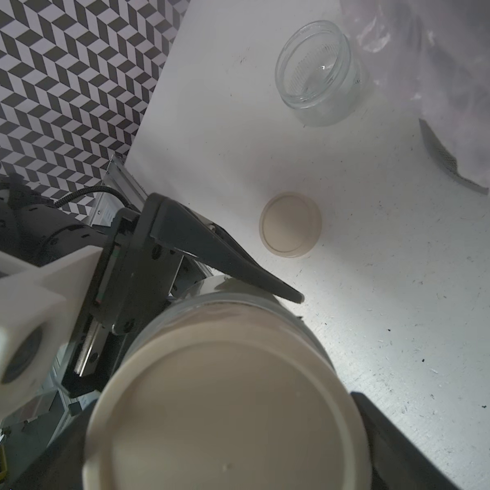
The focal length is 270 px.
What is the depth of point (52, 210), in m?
0.193
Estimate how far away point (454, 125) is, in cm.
10.3
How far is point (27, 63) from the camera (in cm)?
46.3
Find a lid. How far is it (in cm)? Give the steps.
Location: (289, 227)
Opposite edges: (259, 224), (320, 224)
Apparent size = 320 - 259 = 61 px
True size ≈ 7.9 cm
Distance = focal length × true size / apparent size = 270 × 7.9 / 61 = 35.0 cm
